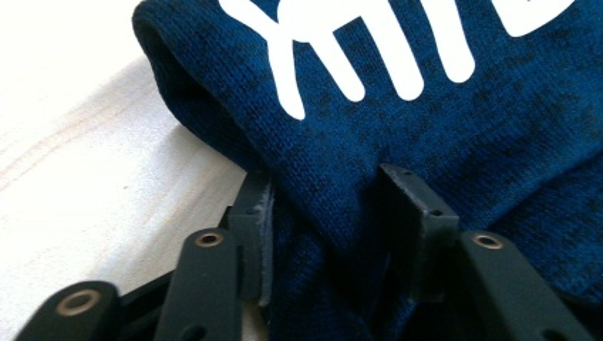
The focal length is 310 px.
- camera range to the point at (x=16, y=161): 9.5 cm.
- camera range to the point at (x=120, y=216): 9.9 cm.
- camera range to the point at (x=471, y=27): 11.6 cm.
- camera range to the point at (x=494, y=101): 11.3 cm.
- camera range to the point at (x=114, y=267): 9.4 cm.
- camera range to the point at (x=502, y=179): 10.1 cm.
